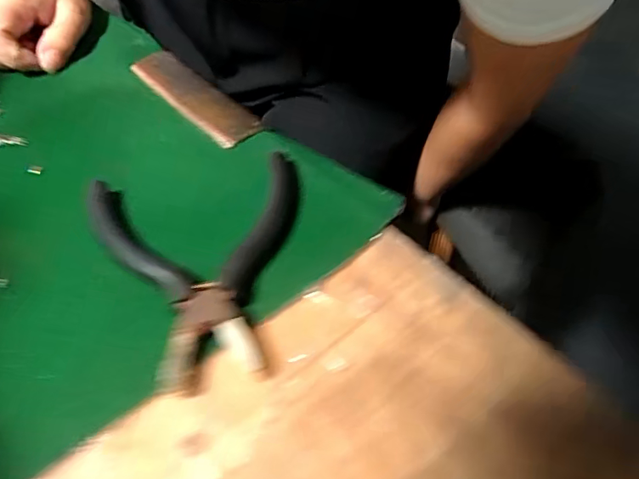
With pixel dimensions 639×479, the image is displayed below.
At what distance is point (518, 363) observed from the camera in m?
0.205

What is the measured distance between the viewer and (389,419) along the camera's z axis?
19.2 centimetres

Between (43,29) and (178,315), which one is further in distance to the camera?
(43,29)

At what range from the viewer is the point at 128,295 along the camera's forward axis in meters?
0.218

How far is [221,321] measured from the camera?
203mm

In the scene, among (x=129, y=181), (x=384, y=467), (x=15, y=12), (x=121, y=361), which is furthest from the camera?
(x=15, y=12)

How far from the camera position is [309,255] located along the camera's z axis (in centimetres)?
24.2

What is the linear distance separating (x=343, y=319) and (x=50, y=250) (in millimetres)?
147

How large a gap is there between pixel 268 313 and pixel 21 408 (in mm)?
104

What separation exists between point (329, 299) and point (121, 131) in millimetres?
170

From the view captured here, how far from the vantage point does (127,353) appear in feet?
0.665

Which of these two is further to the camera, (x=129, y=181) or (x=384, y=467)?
(x=129, y=181)

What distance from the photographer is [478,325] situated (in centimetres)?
21.6

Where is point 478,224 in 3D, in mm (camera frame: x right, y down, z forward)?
(179, -17, 549)

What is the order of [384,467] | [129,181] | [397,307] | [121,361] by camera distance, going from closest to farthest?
1. [384,467]
2. [121,361]
3. [397,307]
4. [129,181]

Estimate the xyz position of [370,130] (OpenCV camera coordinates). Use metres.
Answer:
(0.046, -0.098, 0.440)

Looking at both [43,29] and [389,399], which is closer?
[389,399]

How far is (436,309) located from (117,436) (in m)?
0.142

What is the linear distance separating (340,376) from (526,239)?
1.390ft

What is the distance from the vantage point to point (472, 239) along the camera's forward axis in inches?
21.33

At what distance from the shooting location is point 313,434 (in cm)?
18.8

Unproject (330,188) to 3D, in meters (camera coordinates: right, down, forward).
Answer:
(0.006, -0.028, 0.266)

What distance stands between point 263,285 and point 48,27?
0.850 ft
